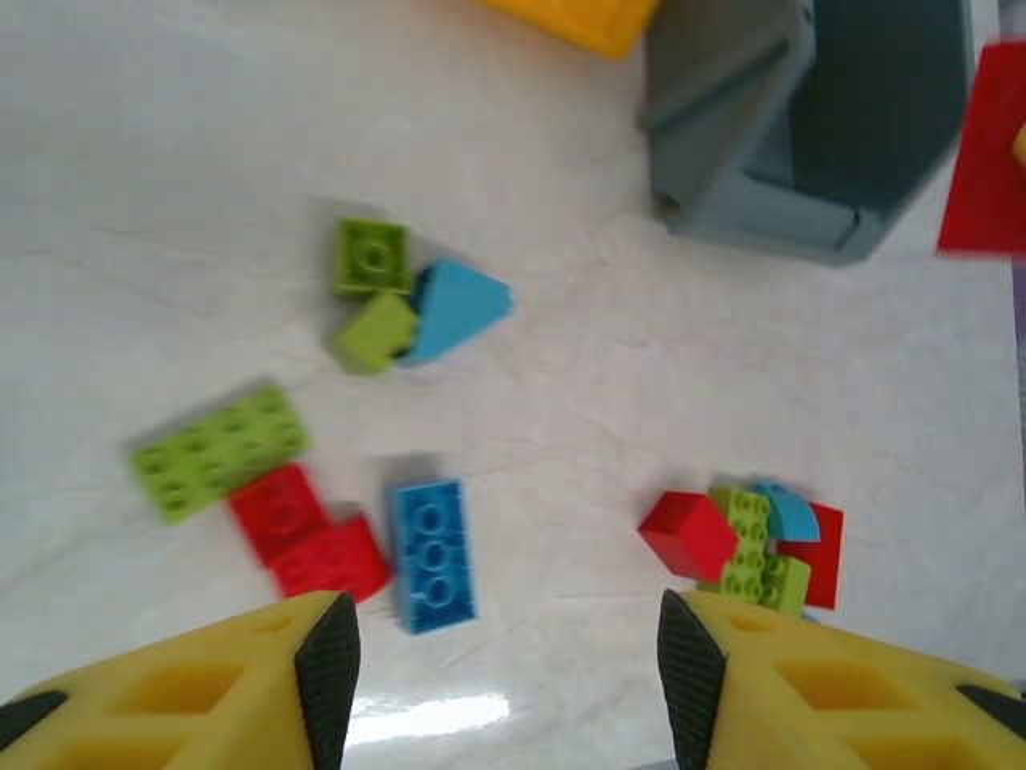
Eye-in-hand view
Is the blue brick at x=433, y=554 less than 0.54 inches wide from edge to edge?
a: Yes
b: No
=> b: No
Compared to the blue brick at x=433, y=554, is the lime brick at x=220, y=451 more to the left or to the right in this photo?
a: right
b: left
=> b: left
